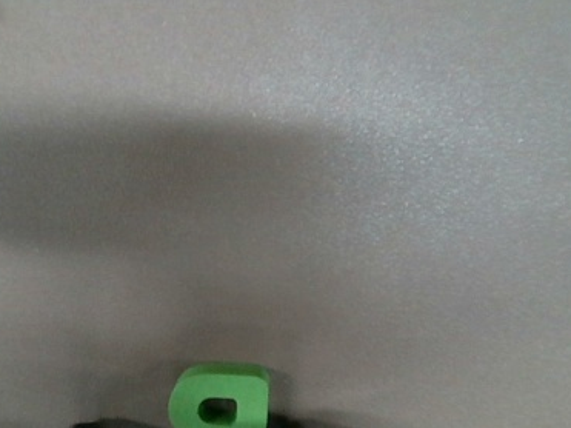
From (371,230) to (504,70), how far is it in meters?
0.049

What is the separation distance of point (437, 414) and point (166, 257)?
0.080m

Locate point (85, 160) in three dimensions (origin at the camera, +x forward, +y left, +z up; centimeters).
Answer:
(14.5, 5.0, 1.3)

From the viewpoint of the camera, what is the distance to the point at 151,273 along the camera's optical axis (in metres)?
0.148

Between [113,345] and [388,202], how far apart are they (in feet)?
0.257

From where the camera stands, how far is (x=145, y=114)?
0.145m

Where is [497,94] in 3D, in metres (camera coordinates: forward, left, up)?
(0.149, -0.050, 0.028)

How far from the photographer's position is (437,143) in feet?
0.489

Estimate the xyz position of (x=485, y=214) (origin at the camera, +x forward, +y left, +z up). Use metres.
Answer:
(0.151, -0.049, 0.000)

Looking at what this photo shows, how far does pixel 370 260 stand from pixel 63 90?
3.42 inches

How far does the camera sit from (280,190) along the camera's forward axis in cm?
14.8

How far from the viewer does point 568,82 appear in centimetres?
14.9

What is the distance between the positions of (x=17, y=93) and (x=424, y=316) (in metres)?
0.116

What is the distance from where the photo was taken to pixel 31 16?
14.1cm

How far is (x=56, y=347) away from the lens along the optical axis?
0.486 feet

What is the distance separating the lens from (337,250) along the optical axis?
0.150 m

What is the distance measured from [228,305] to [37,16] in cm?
8.5

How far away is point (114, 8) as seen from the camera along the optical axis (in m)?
0.142
